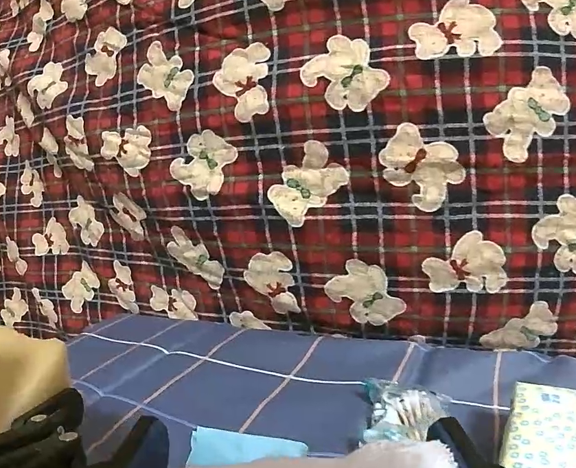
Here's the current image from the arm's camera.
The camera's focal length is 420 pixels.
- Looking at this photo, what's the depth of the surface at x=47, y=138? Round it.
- 52 cm
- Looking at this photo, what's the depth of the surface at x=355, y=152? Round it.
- 36 cm
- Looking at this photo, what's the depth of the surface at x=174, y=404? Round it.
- 31 cm
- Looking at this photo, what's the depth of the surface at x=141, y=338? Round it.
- 45 cm
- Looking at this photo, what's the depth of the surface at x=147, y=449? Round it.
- 9 cm
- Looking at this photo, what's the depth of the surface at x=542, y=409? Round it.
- 19 cm
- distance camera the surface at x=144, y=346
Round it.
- 42 cm
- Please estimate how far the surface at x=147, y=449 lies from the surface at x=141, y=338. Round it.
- 38 cm
